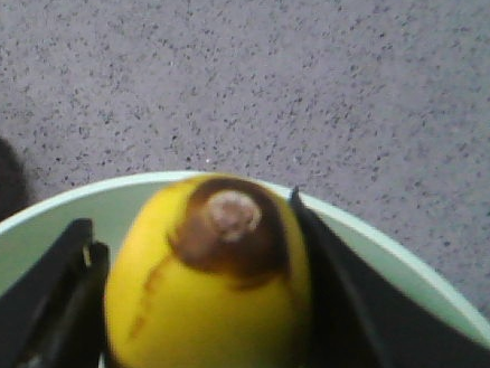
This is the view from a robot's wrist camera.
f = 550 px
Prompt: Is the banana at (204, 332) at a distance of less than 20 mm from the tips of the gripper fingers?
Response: Nope

